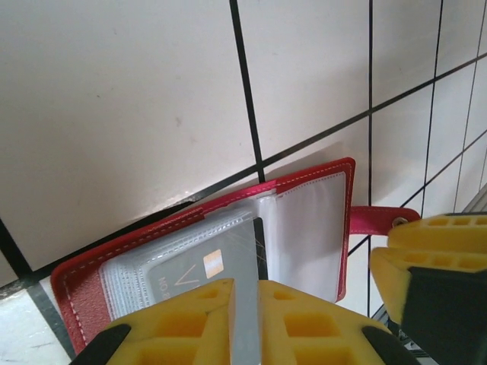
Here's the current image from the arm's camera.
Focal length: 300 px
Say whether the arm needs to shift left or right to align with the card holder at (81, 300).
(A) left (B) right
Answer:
(A) left
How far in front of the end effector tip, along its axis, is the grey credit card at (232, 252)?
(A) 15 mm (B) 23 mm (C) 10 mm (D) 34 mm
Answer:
(D) 34 mm
